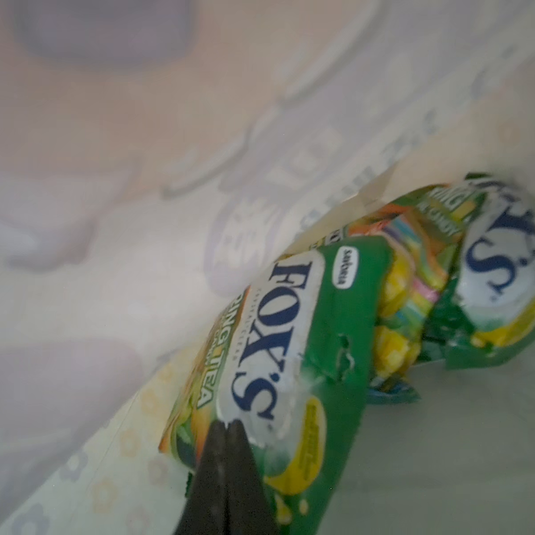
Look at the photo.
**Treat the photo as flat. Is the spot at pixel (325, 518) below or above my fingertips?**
In the photo, the spot at pixel (325, 518) is below the fingertips.

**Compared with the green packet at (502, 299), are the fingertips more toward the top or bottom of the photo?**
The fingertips are closer to the bottom edge than the green packet at (502, 299).

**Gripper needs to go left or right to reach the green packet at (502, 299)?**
The green packet at (502, 299)? right.

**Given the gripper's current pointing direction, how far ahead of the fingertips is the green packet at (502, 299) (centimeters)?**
4.7 cm ahead.

